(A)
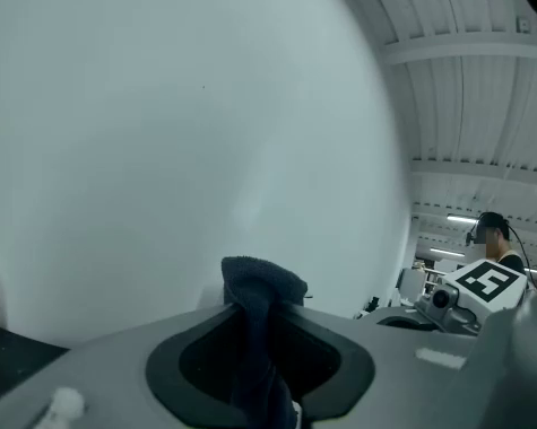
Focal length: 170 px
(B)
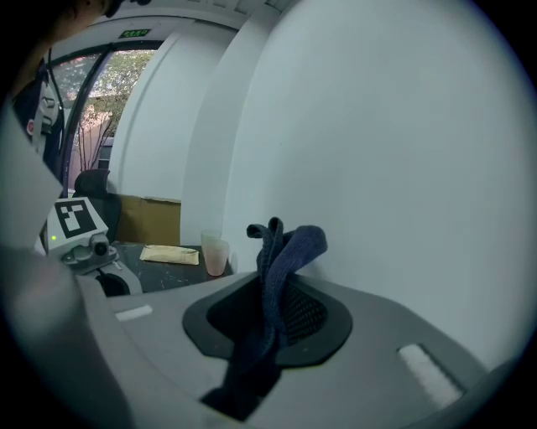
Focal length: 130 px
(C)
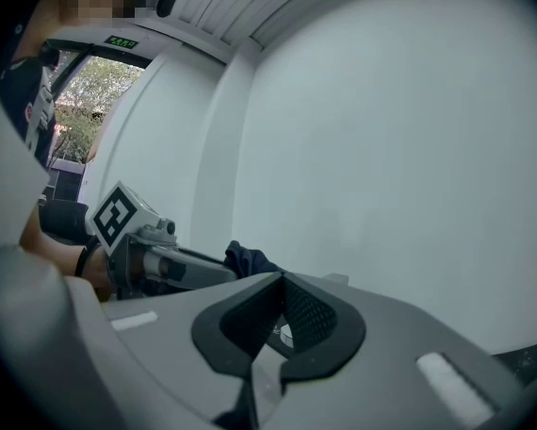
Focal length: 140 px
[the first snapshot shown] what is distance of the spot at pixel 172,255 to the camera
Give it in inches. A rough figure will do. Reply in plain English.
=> The camera is separated from the spot at pixel 172,255 by 7 inches.
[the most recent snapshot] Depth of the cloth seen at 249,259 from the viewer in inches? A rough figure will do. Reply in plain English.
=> The distance between the camera and the cloth seen at 249,259 comes out to 7 inches.
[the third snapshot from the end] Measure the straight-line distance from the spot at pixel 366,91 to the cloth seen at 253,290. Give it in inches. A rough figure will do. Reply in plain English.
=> As the crow flies, the spot at pixel 366,91 to the cloth seen at 253,290 is 37 inches.
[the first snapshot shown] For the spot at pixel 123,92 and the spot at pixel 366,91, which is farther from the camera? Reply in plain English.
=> Of the pair the spot at pixel 123,92 and the spot at pixel 366,91, the one farther out is the spot at pixel 366,91.
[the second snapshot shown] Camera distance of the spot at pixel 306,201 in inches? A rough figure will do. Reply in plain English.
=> The z-distance from the camera to the spot at pixel 306,201 is 6 inches.
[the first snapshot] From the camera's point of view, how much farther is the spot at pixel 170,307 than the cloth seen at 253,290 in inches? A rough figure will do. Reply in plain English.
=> The range offset of the spot at pixel 170,307 beyond the cloth seen at 253,290 is 4 inches.
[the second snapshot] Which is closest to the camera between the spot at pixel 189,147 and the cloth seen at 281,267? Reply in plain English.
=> Of the spot at pixel 189,147 and the cloth seen at 281,267, the one in front from the camera's view is the cloth seen at 281,267.
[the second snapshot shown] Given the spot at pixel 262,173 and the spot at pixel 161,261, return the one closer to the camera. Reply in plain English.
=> In the comparison between the spot at pixel 262,173 and the spot at pixel 161,261, the closer to the camera is the spot at pixel 262,173.
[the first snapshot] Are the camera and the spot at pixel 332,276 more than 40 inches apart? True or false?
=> false
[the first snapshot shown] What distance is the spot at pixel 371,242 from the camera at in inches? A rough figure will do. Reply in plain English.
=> The spot at pixel 371,242 is at a depth of 32 inches.
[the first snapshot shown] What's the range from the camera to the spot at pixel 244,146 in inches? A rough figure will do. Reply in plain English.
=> The spot at pixel 244,146 lies at roughly 10 inches from the camera.
